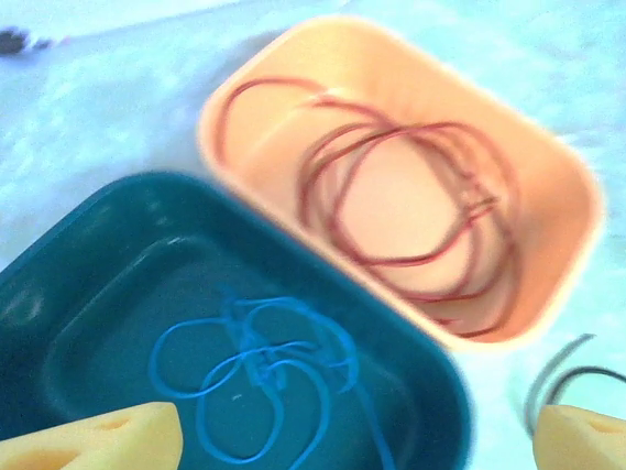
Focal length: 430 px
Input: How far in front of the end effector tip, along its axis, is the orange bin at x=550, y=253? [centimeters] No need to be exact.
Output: 19 centimetres
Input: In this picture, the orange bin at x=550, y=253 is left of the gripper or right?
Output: right
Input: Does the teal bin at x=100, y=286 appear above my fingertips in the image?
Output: yes
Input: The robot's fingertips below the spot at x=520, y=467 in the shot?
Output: no
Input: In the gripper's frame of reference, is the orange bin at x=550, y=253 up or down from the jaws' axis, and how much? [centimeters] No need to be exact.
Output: 6 centimetres down
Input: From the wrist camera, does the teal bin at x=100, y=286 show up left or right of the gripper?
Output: left
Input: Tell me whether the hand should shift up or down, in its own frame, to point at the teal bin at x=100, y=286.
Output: down
